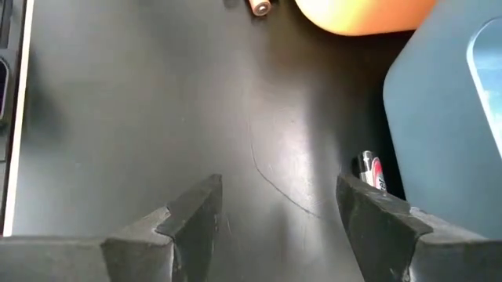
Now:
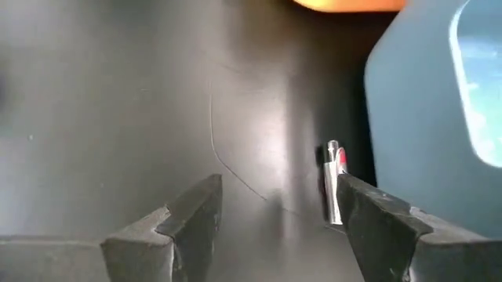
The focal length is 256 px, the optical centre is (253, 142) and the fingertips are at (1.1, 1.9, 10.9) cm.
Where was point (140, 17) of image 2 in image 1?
[181, 49]
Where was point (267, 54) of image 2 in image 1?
[296, 76]
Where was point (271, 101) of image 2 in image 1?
[302, 117]
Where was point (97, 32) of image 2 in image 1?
[143, 66]
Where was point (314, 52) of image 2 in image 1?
[339, 73]
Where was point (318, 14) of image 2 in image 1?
[340, 38]
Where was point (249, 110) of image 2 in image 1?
[283, 125]
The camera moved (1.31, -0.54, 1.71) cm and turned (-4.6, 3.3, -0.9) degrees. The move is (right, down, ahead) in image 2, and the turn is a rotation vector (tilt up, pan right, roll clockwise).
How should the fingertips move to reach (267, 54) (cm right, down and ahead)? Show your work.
Match in image 1: (296, 76)
Lens distortion: small
With the camera's turn undone = (296, 76) rotated by (4.6, -3.3, 0.9) degrees = (283, 55)
Shift in x = 283 - 267 = 16 px
Pixels from centre = 283 - 253 = 30 px
Depth = (focal length · move right - pixels from centre · move ahead) / shift = (256 · 1.31 - 30 · 1.71) / 16 = (335.36 - 51.3) / 16 = 284.06 / 16 = 17.8 cm
Right of the camera = (x - centre x) · depth / focal length = (267 - 253) · 17.8 / 256 = 1.0 cm
Down from the camera = (y - centre y) · depth / focal length = (54 - 142) · 17.8 / 256 = -6.1 cm
From the fingertips = (right, down, depth) - fingertips = (1.0, -6.1, 17.8) - (1.1, 1.9, 10.9) = (-0.1, -8.0, 6.9) cm
Between the fingers? no
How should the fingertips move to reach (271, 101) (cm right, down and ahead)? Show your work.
Match in image 1: (302, 117)
Lens distortion: small
With the camera's turn undone = (302, 117) rotated by (4.6, -3.3, 0.9) degrees = (288, 97)
Shift in x = 288 - 271 = 17 px
Pixels from centre = 288 - 253 = 35 px
Depth = (focal length · move right - pixels from centre · move ahead) / shift = (256 · 1.31 - 35 · 1.71) / 17 = (335.36 - 59.85) / 17 = 275.51 / 17 = 16.2 cm
Right of the camera = (x - centre x) · depth / focal length = (271 - 253) · 16.2 / 256 = 1.1 cm
Down from the camera = (y - centre y) · depth / focal length = (101 - 142) · 16.2 / 256 = -2.6 cm
From the fingertips = (right, down, depth) - fingertips = (1.1, -2.6, 16.2) - (1.1, 1.9, 10.9) = (0.0, -4.5, 5.3) cm
Between the fingers? no
